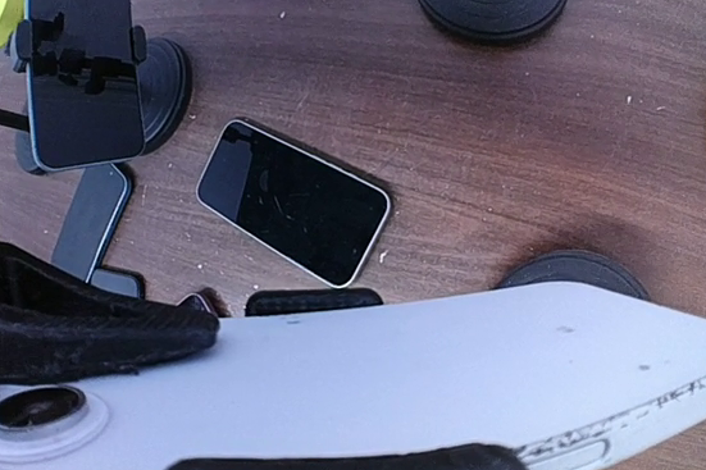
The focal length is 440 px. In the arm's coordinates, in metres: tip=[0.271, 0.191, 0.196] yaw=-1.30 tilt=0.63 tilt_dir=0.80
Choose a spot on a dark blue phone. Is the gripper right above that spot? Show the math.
Dark blue phone: at (82, 48)
Where the gripper would land: (442, 326)
Error right in the image ≈ -0.175 m
Error up in the image ≈ 0.167 m
Image right, in the arm's axes = (cos(yaw), sin(yaw)) = (cos(-1.30), sin(-1.30)) = (0.267, -0.964)
Image up, in the arm's axes = (-sin(yaw), cos(yaw)) = (0.964, 0.267)
Move = error right · image right + error up · image up = -0.175 · (0.267, -0.964) + 0.167 · (0.964, 0.267) = (0.114, 0.213) m
Target = tip + move = (0.271, 0.191) + (0.114, 0.213) = (0.385, 0.404) m
Distance to move = √(0.114² + 0.213²) = 0.242 m
Lined up (within 0.02 m)? 0.242 ≥ 0.02, so no
